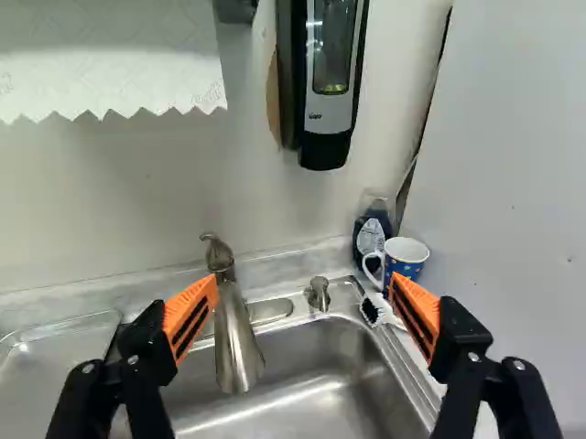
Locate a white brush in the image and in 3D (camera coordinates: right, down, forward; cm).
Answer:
[374,310], at (14.5, 16.7, 44.3)

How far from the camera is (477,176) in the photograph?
1.103 ft

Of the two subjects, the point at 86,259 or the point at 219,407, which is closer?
the point at 86,259

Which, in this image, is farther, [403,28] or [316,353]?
[316,353]

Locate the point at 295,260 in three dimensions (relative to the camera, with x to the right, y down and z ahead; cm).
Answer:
(-1.8, 8.0, 54.9)

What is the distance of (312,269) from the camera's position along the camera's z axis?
575 mm

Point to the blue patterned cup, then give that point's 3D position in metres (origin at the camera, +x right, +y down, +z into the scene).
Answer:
[405,260], at (0.199, 0.062, 0.422)

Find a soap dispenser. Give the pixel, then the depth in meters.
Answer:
(329, 81), 0.304 meters

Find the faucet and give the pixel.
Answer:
(236,343)

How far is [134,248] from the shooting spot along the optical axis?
0.446m

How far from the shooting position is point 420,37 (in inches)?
14.91

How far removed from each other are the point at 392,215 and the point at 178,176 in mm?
448

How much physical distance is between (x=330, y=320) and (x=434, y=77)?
539 mm

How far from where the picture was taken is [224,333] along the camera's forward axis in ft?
0.784

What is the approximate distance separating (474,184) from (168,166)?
515 mm

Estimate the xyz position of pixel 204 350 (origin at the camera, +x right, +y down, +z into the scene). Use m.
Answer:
(-0.193, 0.242, 0.428)

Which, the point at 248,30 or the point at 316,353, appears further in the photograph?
the point at 316,353

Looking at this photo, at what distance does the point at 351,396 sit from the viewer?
507 millimetres

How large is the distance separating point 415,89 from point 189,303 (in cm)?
52.1

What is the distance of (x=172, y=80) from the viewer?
0.601 ft

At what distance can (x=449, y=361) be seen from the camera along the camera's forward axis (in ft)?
0.359
